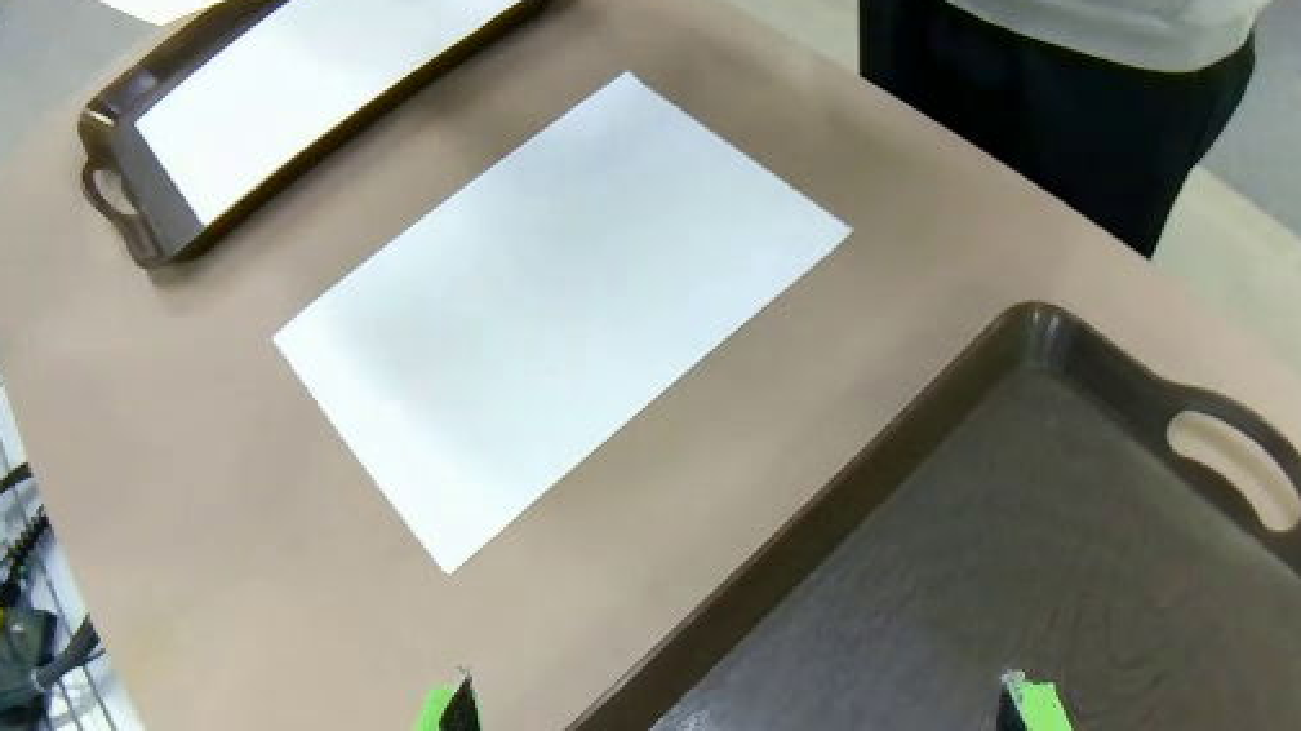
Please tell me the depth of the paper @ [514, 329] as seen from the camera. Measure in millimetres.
472 mm
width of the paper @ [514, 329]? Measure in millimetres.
258 mm
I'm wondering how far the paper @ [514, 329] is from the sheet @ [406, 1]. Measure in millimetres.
321 mm
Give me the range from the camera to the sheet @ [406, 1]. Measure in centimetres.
61.3 cm
